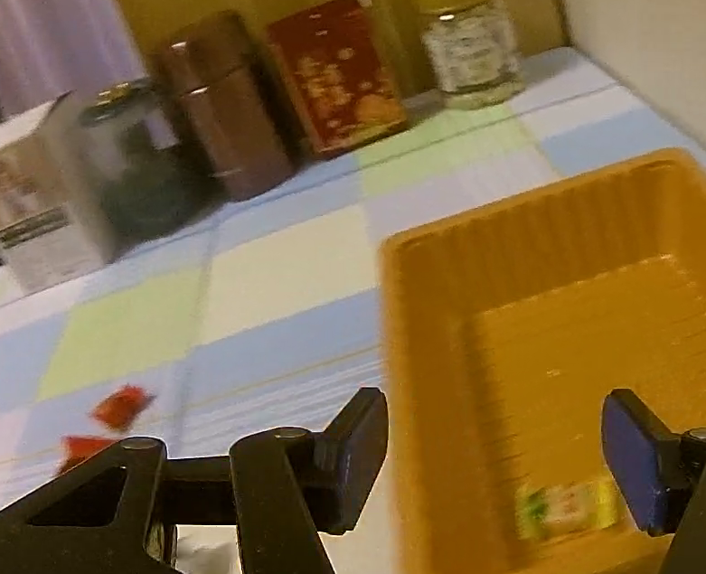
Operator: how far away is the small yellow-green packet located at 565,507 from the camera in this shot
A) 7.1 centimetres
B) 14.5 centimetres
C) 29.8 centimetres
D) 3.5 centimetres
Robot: C
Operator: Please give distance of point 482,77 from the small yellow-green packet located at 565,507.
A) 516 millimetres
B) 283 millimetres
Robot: A
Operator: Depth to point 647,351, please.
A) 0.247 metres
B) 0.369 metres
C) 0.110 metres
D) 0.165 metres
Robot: B
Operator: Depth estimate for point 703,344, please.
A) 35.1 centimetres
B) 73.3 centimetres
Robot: A
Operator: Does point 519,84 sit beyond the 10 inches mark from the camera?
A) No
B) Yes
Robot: B
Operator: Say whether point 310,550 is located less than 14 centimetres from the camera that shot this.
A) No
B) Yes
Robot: B
